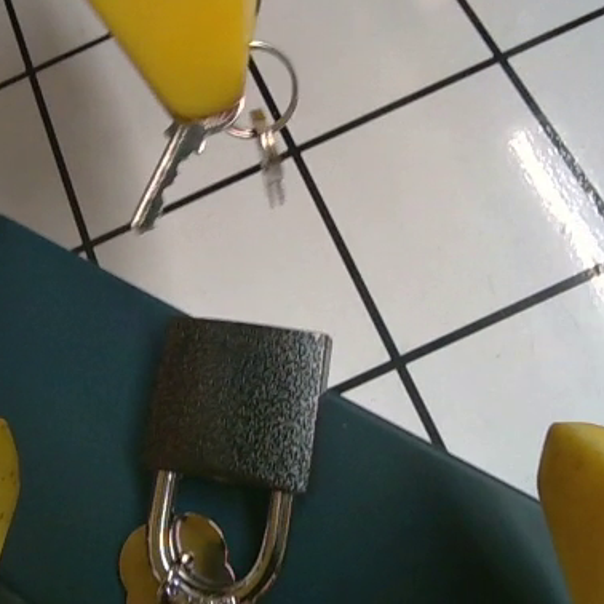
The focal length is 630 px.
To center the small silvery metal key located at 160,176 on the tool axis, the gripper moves 0.024 m left and 0.024 m up.
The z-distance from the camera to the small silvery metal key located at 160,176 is 0.128 m.
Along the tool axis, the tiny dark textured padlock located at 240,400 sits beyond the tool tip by 0.018 m.
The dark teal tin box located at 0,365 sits 0.070 m from the gripper's fingertips.
